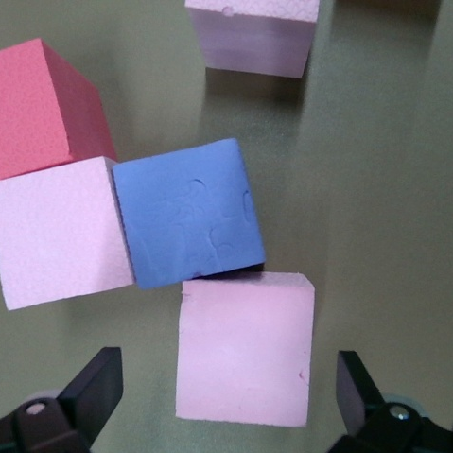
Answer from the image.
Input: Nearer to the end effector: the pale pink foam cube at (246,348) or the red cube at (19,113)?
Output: pale pink foam cube
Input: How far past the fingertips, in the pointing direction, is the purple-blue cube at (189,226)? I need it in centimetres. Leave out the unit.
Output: 0.9
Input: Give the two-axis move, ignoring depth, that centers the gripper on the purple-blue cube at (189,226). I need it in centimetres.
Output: 1.9 to the left; 6.4 up
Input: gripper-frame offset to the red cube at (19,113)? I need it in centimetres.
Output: 9.9 to the left; 11.6 up; 1.6 forward
